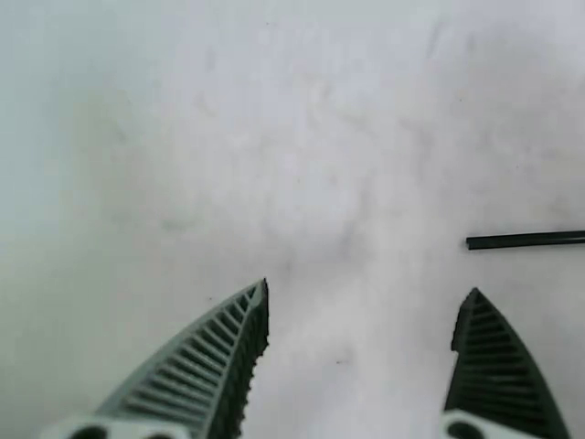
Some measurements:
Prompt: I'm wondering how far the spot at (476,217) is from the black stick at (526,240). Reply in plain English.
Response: A string stretched from the black stick at (526,240) to the spot at (476,217) would measure 1.8 cm.

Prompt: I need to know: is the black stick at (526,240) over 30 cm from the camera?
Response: No.

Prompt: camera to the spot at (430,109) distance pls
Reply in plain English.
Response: The range from the camera to the spot at (430,109) is 15.3 cm.

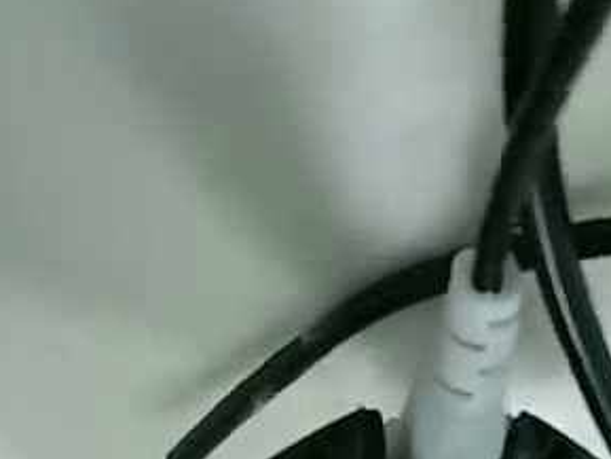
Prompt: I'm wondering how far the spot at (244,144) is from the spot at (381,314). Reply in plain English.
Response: A string stretched from the spot at (381,314) to the spot at (244,144) would measure 2.7 cm.

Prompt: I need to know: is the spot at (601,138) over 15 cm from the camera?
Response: No.

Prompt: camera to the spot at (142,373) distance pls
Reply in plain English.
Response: The range from the camera to the spot at (142,373) is 14.5 cm.

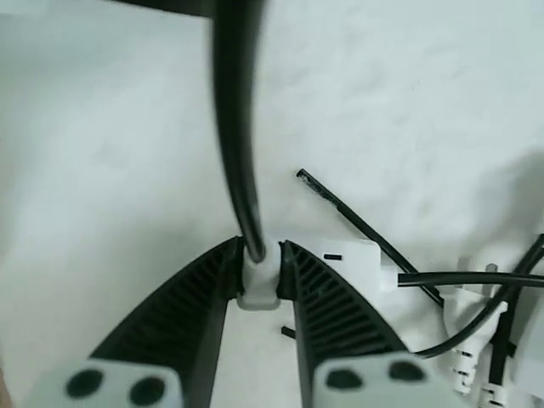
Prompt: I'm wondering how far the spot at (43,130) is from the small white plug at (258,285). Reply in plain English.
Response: A string stretched from the small white plug at (258,285) to the spot at (43,130) would measure 12.7 cm.

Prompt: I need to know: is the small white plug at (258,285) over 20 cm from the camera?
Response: No.

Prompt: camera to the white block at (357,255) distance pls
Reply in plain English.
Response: The range from the camera to the white block at (357,255) is 16.3 cm.

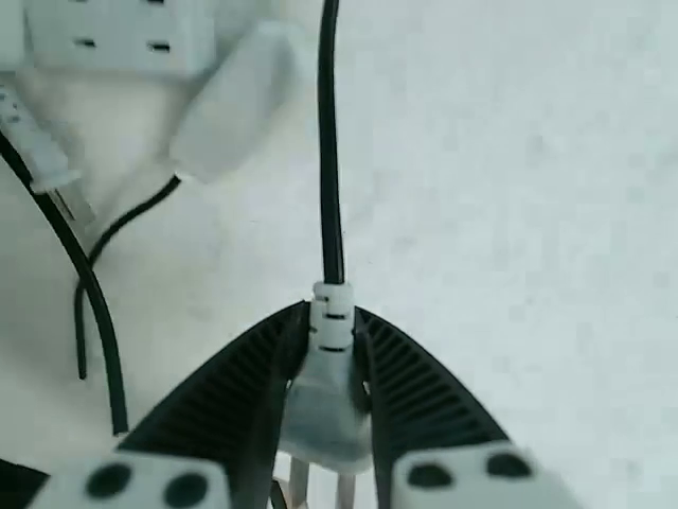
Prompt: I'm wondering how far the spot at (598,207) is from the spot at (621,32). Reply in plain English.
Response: A string stretched from the spot at (621,32) to the spot at (598,207) would measure 5.7 cm.

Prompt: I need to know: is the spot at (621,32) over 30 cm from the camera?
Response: No.

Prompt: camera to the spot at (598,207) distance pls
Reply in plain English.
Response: The range from the camera to the spot at (598,207) is 17.0 cm.

